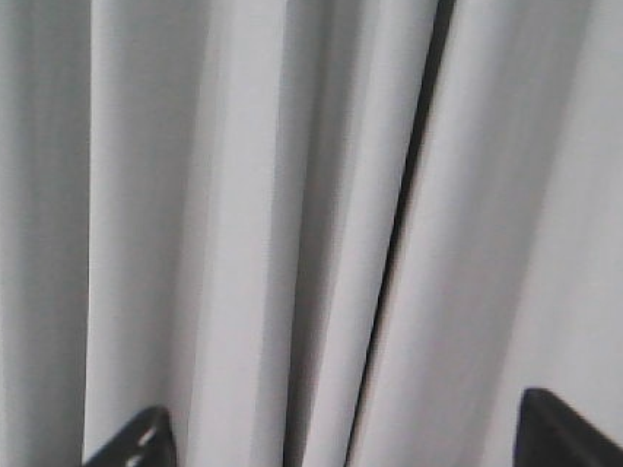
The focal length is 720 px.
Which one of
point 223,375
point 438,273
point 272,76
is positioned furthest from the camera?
point 223,375

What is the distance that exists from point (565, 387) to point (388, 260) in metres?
0.19

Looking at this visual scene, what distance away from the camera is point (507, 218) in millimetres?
586

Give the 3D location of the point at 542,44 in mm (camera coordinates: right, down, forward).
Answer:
(174, -142, 542)

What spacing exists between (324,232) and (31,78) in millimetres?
268

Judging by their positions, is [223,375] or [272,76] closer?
[272,76]

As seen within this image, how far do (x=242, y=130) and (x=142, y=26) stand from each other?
0.11 m

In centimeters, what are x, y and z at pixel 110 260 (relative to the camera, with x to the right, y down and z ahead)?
(-16.7, 2.3, 60.5)

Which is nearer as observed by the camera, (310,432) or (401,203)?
(401,203)

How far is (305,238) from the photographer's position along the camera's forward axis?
60.4 cm

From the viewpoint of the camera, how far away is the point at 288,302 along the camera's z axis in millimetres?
601

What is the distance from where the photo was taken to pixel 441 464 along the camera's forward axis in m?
0.65

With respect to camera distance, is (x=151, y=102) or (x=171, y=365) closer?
(x=151, y=102)

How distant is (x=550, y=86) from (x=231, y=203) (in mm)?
267

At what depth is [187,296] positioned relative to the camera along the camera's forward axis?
642 millimetres

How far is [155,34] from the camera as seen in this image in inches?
22.33

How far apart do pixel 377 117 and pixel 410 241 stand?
0.333ft

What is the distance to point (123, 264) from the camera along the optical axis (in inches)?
24.13

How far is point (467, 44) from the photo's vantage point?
0.52 meters

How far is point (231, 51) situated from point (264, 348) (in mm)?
239

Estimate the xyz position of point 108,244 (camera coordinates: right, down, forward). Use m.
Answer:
(-0.167, 0.009, 0.599)

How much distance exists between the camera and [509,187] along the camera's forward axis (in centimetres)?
57.6

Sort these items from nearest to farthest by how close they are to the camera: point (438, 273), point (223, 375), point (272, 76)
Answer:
point (272, 76) < point (438, 273) < point (223, 375)
